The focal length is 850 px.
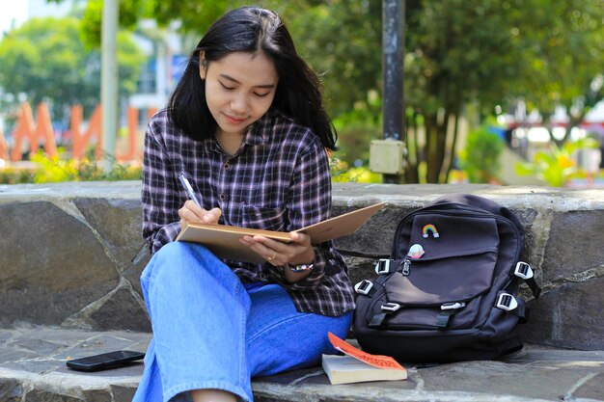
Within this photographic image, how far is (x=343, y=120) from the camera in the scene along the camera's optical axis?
10422 mm

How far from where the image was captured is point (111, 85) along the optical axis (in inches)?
313

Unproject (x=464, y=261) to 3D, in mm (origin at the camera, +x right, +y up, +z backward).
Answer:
(512, -192, -2691)

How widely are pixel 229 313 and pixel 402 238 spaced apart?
0.82 meters

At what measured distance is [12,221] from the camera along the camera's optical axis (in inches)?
140

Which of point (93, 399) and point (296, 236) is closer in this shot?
point (296, 236)

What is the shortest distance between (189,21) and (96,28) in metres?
1.46

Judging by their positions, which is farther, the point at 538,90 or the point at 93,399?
the point at 538,90

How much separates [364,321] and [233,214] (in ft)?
1.72

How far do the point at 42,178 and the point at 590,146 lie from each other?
38.3 feet

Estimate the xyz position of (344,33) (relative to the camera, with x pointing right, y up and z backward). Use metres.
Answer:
(0.43, 1.68, -8.56)

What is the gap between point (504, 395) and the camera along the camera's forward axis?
88.7 inches

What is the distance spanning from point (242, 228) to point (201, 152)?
0.49m

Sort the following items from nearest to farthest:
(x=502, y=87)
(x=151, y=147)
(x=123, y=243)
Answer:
(x=151, y=147), (x=123, y=243), (x=502, y=87)

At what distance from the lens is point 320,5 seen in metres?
9.17

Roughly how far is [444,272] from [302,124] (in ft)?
2.11

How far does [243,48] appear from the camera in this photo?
7.89 feet

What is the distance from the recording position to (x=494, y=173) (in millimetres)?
14945

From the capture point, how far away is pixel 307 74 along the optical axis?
256 centimetres

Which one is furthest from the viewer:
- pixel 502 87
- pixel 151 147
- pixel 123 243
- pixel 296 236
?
pixel 502 87

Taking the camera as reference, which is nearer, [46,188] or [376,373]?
[376,373]

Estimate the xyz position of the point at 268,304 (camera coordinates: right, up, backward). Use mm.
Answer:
(-98, -303, -2510)

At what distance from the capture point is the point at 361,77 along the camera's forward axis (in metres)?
8.66
